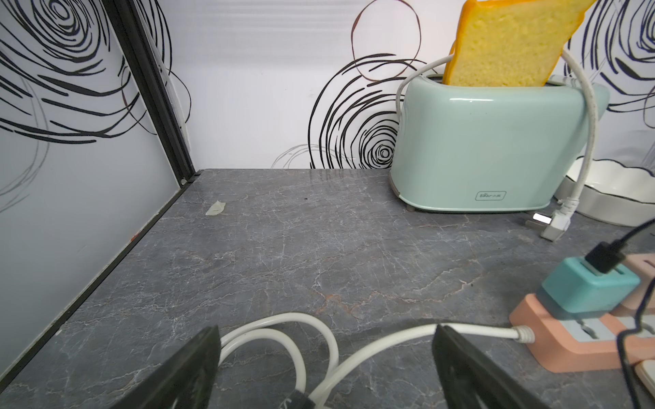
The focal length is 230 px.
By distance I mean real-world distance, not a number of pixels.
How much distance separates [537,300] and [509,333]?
3.9cm

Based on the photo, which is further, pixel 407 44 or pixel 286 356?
pixel 407 44

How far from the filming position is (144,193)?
0.41 m

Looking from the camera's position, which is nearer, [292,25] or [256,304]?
[256,304]

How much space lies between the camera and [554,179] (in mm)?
303

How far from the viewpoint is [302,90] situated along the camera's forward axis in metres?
0.44

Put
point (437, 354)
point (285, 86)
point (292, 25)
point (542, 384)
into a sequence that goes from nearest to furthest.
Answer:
point (437, 354) < point (542, 384) < point (292, 25) < point (285, 86)

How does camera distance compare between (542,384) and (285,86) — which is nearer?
(542,384)

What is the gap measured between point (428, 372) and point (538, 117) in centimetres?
28.0

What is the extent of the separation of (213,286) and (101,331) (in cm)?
10.1

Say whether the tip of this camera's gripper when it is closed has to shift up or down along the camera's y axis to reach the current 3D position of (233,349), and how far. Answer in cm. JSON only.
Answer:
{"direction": "down", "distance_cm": 6.8}

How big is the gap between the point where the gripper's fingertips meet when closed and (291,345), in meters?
0.12

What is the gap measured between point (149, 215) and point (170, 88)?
0.23 m

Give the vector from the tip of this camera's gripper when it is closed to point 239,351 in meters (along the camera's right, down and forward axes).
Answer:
(-0.076, 0.070, 0.108)

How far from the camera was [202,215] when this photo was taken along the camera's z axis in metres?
0.36

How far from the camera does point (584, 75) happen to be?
0.792ft

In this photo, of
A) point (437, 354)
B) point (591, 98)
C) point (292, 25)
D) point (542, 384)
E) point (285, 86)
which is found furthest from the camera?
point (285, 86)

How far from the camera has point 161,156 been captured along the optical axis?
45.8cm

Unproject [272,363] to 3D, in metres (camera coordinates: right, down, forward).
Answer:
(-0.045, 0.126, 0.197)

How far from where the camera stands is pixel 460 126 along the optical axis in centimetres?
26.8

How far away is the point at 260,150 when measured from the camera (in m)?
0.50

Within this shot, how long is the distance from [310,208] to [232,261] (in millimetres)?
137

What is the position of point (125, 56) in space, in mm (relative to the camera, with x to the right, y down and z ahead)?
(-327, -232, 375)

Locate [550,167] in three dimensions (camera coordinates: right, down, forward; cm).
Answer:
(28.8, -4.8, 29.2)

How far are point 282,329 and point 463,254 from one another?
0.23 m

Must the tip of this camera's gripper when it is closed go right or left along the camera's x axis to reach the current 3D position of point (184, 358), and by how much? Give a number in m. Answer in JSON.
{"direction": "left", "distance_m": 0.046}

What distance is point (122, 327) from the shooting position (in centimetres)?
22.2
